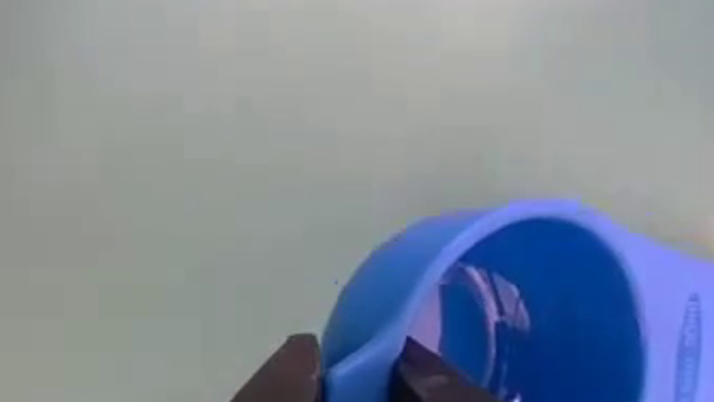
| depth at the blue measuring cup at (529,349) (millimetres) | 143 |
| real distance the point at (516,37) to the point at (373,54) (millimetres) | 41 |
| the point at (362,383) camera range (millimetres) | 92 |
